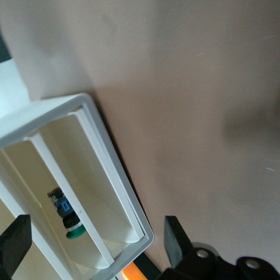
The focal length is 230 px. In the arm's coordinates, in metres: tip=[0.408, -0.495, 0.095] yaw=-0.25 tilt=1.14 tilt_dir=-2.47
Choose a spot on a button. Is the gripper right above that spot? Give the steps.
Button: at (68, 213)
Where the gripper would land: (191, 155)
Offset right in the image ≈ -0.095 m
Offset up in the image ≈ -0.168 m
Image right, in the arm's axes = (cos(yaw), sin(yaw)) = (cos(-0.25), sin(-0.25)) = (0.969, -0.247)
Image up, in the arm's axes = (-sin(yaw), cos(yaw)) = (0.247, 0.969)
Move = offset right × image right + offset up × image up = -0.095 × (0.969, -0.247) + (-0.168) × (0.247, 0.969) = (-0.134, -0.139) m
Target = tip + move = (0.408, -0.495) + (-0.134, -0.139) = (0.274, -0.634) m
Distance to move = √((-0.134)² + (-0.139)²) = 0.193 m
Lined up (within 0.02 m)? 0.193 ≥ 0.02, so no
